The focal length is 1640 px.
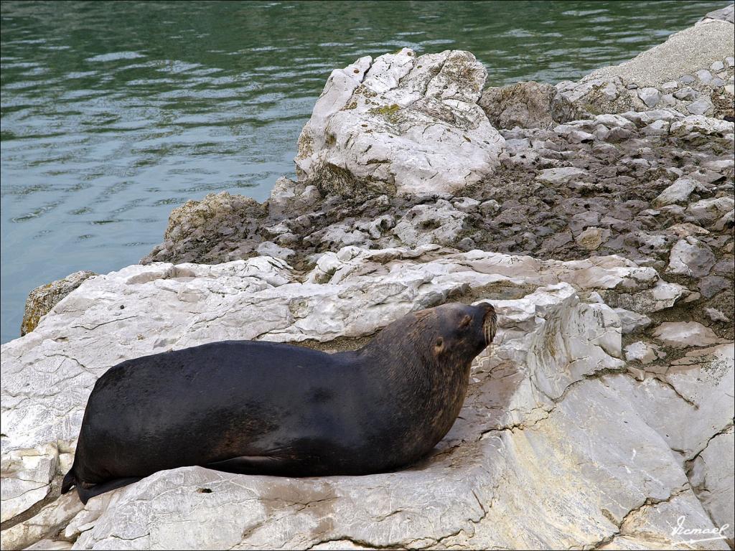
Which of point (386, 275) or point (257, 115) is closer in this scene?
point (386, 275)

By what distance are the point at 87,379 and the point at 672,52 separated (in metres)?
18.1

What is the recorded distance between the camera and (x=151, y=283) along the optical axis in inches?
477

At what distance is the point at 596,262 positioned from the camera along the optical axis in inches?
491

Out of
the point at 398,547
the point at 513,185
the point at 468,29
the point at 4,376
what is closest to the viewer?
the point at 398,547

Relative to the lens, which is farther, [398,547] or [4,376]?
[4,376]

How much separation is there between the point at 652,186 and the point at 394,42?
86.0 feet

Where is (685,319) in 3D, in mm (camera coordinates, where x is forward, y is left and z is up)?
(11711, -2262, -314)

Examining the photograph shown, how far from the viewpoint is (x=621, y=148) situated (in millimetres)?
17594

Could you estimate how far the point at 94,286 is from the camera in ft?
39.6

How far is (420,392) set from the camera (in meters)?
8.34

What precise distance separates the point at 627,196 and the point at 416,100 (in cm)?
440

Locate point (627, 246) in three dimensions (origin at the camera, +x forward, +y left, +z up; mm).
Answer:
(13383, -2118, 237)

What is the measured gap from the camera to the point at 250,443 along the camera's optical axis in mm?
8078

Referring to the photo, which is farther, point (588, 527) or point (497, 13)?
point (497, 13)

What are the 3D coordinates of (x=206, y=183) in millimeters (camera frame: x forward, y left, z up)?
(26734, 2620, 1500)

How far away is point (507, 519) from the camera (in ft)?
24.7

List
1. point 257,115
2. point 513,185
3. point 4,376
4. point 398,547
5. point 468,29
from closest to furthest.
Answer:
point 398,547 < point 4,376 < point 513,185 < point 257,115 < point 468,29

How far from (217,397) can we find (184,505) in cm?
94

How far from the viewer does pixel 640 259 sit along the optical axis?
1287 cm

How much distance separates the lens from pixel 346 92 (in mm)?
19000

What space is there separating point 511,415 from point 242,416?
5.33 feet

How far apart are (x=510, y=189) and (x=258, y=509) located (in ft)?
30.1
